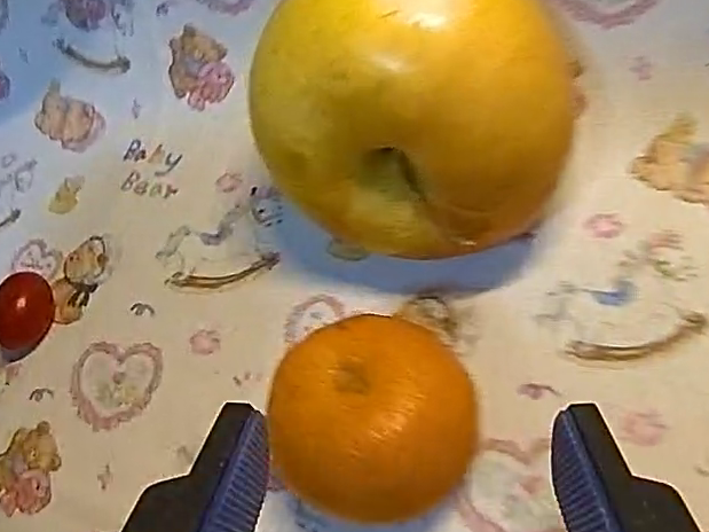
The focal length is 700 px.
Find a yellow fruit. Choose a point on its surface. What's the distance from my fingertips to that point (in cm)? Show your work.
Where the fingertips would meet: pixel (417, 432), depth ≈ 12.9 cm
Yellow fruit: pixel (414, 114), depth ≈ 15.9 cm
Ahead = object depth - fingertip depth = 15.9 - 12.9 = 3.0 cm
Right of the fingertips ≈ -0.1 cm
Down from the fingertips ≈ -6.5 cm
Straight-line distance = √(ahead² + right² + down²) = √(3.0² + (-0.1)² + (-6.5)²) = 7.2 cm
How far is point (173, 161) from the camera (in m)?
0.262
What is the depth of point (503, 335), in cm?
19.3
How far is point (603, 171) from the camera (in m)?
0.216
